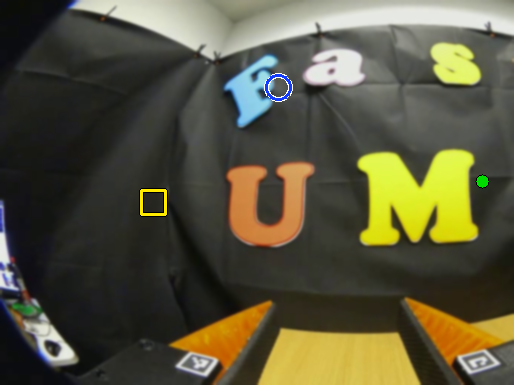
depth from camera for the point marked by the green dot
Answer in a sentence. I'd estimate 17.4 inches.
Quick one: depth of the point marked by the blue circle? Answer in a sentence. That's 34.3 inches.
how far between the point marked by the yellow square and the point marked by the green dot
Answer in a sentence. I'd say 41.0 inches.
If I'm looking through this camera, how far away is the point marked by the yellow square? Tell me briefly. About 30.4 inches.
